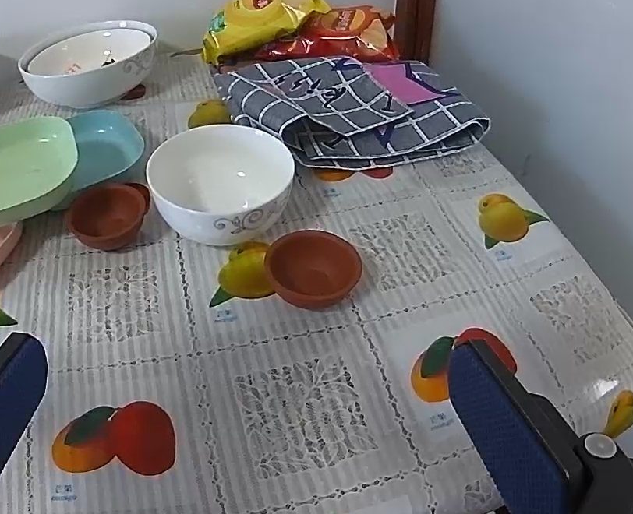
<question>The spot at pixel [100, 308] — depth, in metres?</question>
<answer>0.34 metres</answer>
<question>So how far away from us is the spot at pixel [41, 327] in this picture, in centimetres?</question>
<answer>33 centimetres</answer>
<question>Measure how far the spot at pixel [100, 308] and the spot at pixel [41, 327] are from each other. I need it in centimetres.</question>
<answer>5 centimetres</answer>
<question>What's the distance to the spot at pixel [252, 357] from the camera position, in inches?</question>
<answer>13 inches</answer>
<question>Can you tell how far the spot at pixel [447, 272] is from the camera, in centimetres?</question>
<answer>39 centimetres</answer>
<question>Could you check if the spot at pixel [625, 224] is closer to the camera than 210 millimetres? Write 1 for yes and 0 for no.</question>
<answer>0</answer>
